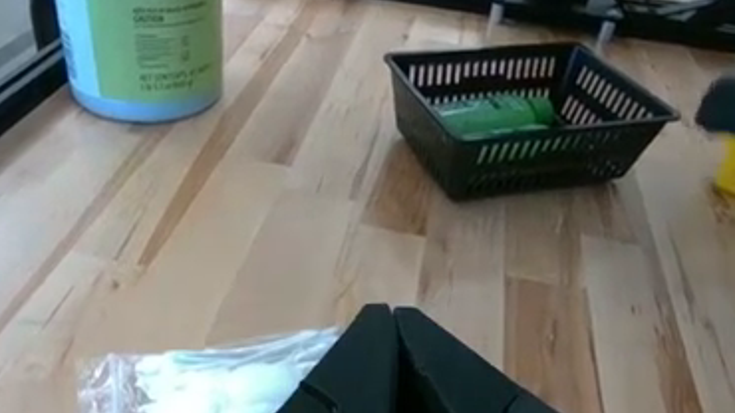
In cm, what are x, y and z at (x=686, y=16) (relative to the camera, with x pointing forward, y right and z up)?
(64.6, 30.9, 18.3)

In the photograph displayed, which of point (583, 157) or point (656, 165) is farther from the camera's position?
point (656, 165)

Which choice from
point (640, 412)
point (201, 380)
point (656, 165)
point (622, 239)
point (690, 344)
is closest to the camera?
point (201, 380)

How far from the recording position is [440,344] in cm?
8.8

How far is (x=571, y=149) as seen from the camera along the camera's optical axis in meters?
0.393

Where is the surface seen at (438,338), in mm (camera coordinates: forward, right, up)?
(90, 10, -19)

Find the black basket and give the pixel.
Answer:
(531,124)

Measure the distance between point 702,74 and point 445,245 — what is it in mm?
380

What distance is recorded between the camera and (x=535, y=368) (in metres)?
0.296

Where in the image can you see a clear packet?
(193, 408)

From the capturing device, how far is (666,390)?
293 mm

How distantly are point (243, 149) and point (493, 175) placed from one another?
6.30 inches

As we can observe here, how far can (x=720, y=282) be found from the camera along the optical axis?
0.361 meters

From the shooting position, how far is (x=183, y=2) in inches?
15.61

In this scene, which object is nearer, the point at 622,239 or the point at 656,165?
the point at 622,239

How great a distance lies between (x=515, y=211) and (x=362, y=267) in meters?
0.111

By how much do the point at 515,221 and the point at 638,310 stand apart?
8.6 cm

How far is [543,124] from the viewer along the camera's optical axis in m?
0.461

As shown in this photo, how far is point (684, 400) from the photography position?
11.43 inches
